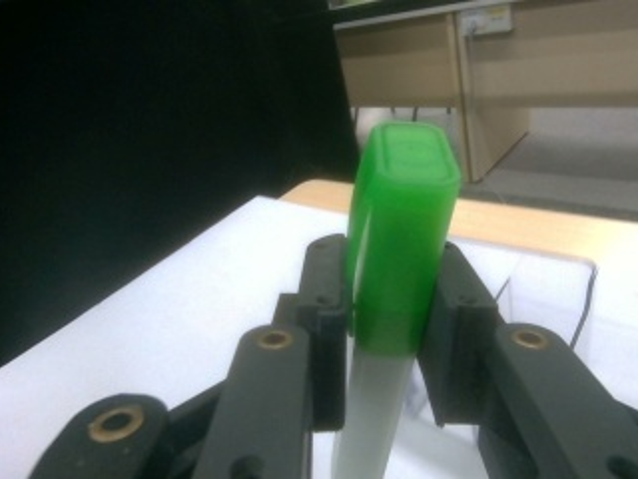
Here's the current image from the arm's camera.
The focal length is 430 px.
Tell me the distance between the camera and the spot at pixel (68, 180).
90.5 cm

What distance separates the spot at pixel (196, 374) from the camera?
35.9 cm

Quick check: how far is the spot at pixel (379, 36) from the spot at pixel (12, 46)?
128.1 cm

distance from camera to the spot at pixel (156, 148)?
103.4 cm

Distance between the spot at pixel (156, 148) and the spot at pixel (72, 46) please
25.3 cm

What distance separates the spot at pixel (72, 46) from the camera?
89.2 cm

